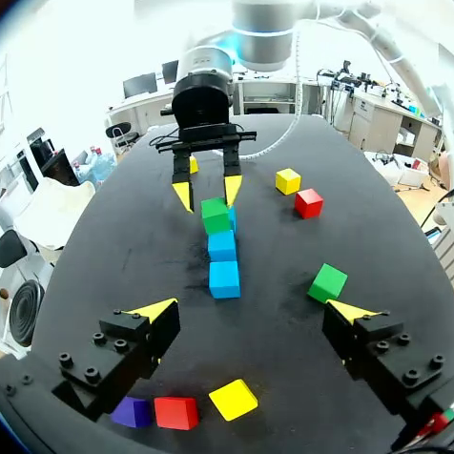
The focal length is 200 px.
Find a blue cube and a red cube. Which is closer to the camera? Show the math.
Blue cube: at (223, 272), depth ~ 20.9 cm
Red cube: at (308, 201), depth ~ 27.9 cm
Depths: 20.9 < 27.9
Closer to the camera: blue cube
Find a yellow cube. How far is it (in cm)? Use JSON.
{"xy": [286, 179], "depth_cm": 31.5}
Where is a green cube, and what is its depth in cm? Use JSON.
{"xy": [329, 282], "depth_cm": 19.5}
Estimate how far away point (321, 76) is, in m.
1.879
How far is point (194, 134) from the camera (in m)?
0.230
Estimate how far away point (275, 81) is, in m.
1.975
